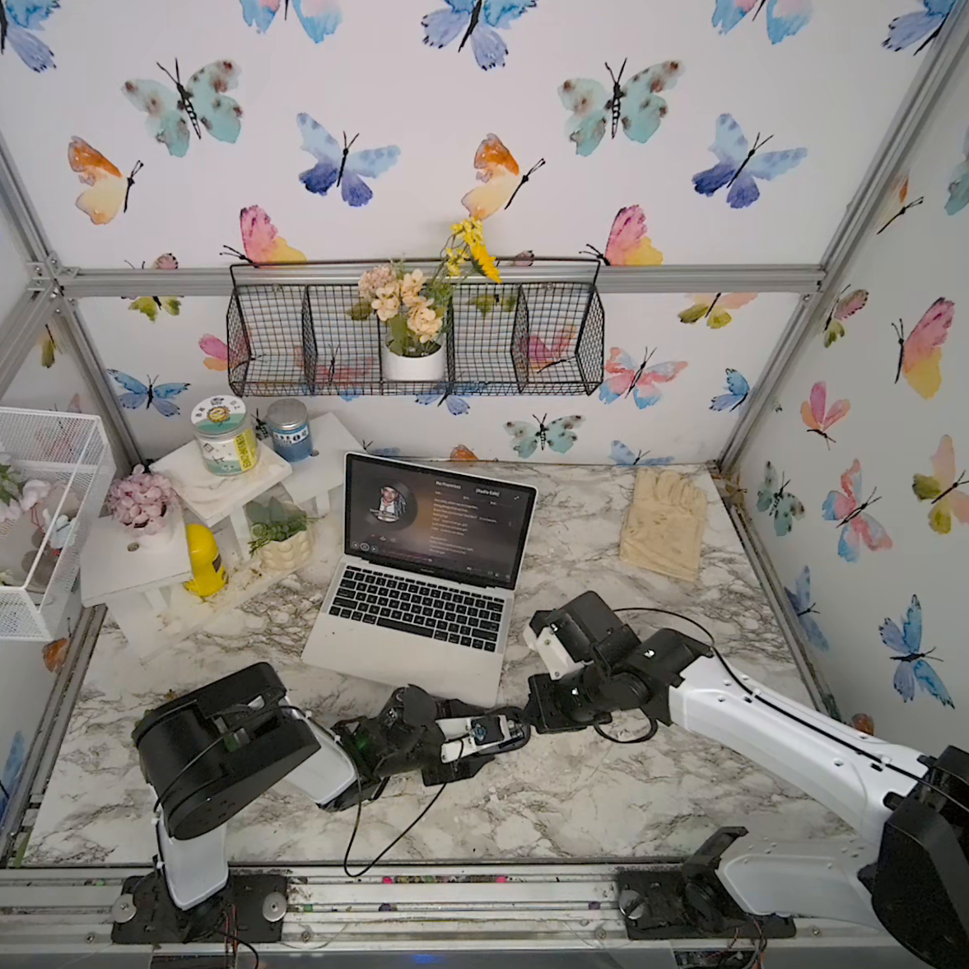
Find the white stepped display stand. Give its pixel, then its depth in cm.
(255, 506), 101.0 cm
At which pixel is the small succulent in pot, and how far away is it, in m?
(281, 542), 0.990 m
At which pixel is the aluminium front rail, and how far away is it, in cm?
(384, 907), 76.1 cm
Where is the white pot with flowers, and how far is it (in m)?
(410, 305), 0.827 m
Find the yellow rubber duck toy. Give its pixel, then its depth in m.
(205, 580), 0.982 m
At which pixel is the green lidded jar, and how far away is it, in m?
(229, 442), 0.855 m
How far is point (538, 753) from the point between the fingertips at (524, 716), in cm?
9.1
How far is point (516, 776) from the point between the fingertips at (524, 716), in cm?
9.8
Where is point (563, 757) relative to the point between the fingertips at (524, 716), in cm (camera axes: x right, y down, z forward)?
6.5, 7.4, 5.0
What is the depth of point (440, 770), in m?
0.80
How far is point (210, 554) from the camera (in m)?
0.96
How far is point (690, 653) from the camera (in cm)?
59.0
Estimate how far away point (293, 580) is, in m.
1.06
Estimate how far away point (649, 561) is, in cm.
108.3
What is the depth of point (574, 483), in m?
1.21
